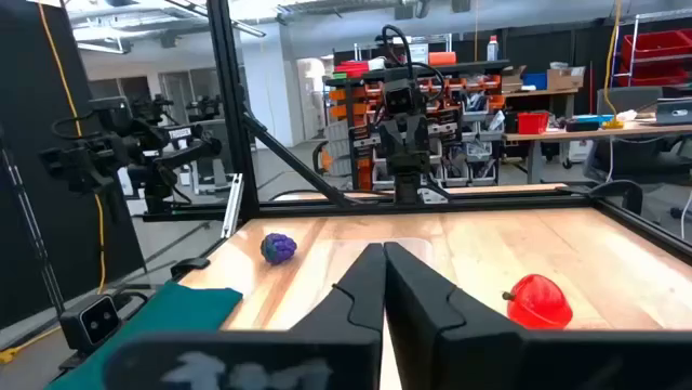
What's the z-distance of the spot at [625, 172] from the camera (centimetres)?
233.8 cm
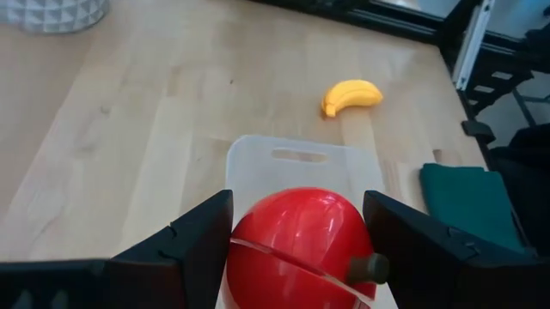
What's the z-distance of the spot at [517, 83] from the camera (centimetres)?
59.0 cm
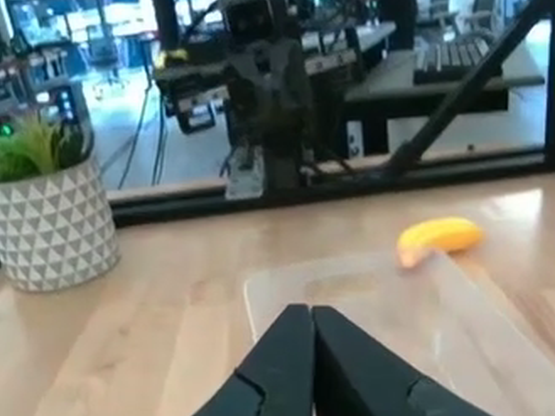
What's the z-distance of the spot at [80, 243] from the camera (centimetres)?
55.9 cm
